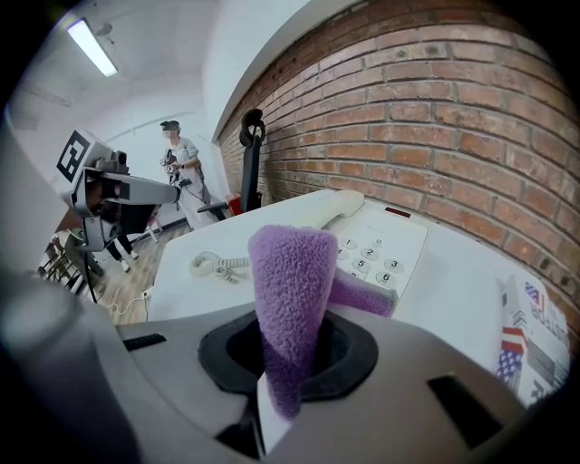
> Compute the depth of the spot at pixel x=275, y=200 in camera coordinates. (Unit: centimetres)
It's 101.9 centimetres away.
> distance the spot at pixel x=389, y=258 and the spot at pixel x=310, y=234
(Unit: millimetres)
Estimated: 118 millimetres.
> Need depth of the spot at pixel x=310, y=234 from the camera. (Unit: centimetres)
Around 6.3 centimetres.
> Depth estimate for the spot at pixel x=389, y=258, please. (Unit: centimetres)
The spot at pixel x=389, y=258 sits about 12.6 centimetres away.
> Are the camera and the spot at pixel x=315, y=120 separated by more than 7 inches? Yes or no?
yes
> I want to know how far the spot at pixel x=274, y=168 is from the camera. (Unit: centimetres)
It's roughly 86.8 centimetres from the lens.
